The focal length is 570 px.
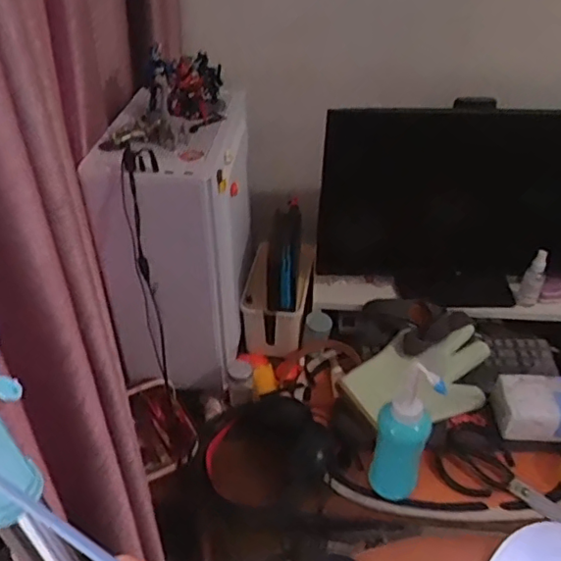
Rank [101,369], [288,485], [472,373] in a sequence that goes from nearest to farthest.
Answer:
1. [101,369]
2. [288,485]
3. [472,373]

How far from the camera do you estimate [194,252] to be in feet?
2.714

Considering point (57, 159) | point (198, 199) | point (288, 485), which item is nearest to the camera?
point (57, 159)

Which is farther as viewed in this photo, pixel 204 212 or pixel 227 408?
pixel 227 408

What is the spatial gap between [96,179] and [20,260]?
356 millimetres

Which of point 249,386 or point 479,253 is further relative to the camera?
point 479,253

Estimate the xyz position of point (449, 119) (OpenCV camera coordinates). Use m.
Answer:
(0.259, -0.247, 0.874)

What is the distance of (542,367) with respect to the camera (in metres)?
1.063

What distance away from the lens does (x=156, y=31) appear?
1028mm

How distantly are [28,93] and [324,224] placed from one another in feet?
3.163

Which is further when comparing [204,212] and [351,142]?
[351,142]

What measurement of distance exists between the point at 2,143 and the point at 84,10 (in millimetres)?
473

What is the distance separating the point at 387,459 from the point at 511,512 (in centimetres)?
20.9

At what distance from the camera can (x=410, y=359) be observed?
1.012 meters

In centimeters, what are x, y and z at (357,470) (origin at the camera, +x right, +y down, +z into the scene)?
(11.8, 29.1, 87.5)

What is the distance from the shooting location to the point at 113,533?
2.194 feet

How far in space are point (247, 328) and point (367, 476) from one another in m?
0.337

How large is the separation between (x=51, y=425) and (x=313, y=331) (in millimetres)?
584

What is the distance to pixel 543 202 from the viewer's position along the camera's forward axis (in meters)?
1.077

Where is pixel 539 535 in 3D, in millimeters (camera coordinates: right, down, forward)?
(178, 176, 392)

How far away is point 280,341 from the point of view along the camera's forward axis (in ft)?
3.507

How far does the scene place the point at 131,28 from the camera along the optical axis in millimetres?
999

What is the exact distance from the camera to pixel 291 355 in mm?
1123
